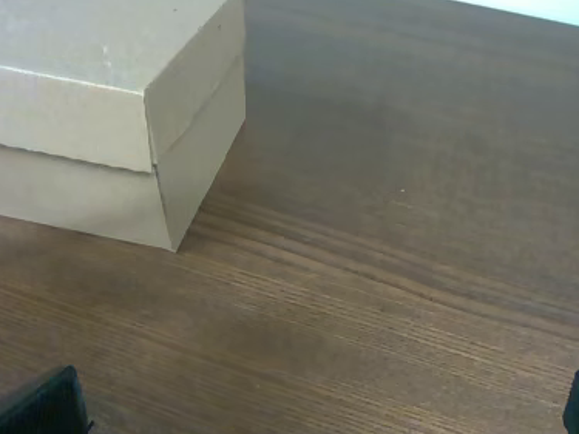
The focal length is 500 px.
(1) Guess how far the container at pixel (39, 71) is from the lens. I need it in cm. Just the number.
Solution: 22.1
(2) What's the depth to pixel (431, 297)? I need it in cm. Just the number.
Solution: 27.3
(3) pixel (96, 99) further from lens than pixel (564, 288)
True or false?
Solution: False
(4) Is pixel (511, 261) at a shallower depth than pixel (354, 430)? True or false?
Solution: False
